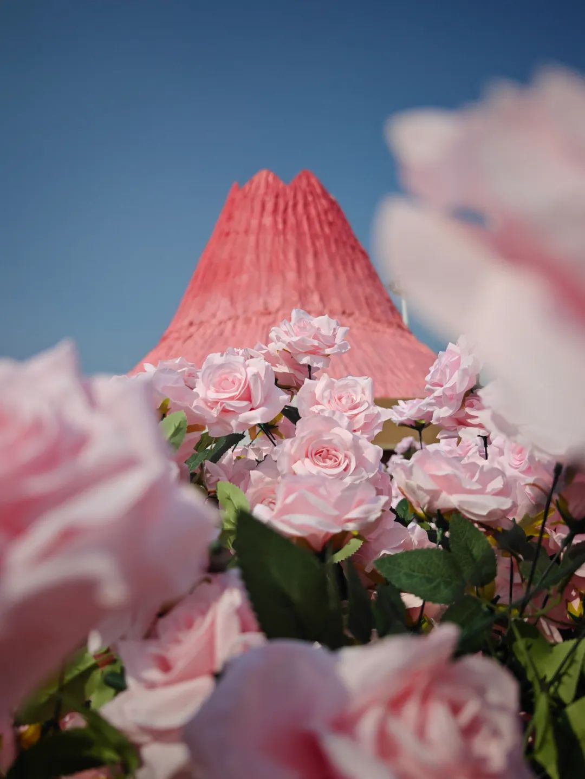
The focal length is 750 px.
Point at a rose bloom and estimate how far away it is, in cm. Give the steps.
Location: (320, 507)
Opposite edges: (253, 510), (385, 502)
Size in the image = sqrt((385 - 253)^2 + (510 - 502)^2) = 132 px
Real size: about 9.5 cm
Depth = focal length * real size / size in the image = 750 * 9.5 / 132 = 54.0 cm
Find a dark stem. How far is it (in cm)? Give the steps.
Location: (540, 537)
Opposite edges: (521, 615), (558, 463)
Size in the image = sqrt((558 - 521)^2 + (615 - 463)^2) = 156 px
Real size: about 10.1 cm
Depth = focal length * real size / size in the image = 750 * 10.1 / 156 = 48.6 cm
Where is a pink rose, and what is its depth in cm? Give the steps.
Location: (195, 635)
Opposite edges: (128, 675), (246, 599)
Size in the image = sqrt((246 - 128)^2 + (675 - 599)^2) = 140 px
Real size: about 7.3 cm
Depth = focal length * real size / size in the image = 750 * 7.3 / 140 = 39.1 cm
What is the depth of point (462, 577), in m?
0.525
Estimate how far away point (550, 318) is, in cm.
31.9
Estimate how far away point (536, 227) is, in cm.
31.4
